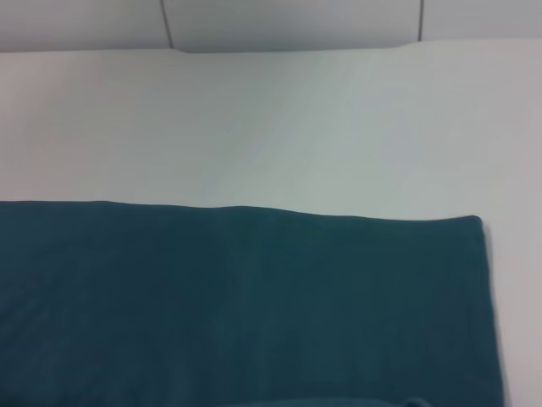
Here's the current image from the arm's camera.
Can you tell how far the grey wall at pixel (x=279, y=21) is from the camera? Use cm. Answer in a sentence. From the lens, the grey wall at pixel (x=279, y=21) is about 80.3 cm away.
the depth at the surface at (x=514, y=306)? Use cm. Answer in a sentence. The surface at (x=514, y=306) appears at a camera distance of 36.2 cm.
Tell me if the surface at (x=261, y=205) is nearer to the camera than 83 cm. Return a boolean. True
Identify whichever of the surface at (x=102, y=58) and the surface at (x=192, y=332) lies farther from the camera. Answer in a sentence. Seen from the camera, of the surface at (x=102, y=58) and the surface at (x=192, y=332) the further one is the surface at (x=102, y=58).
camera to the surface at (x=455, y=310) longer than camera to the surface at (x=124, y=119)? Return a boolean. False
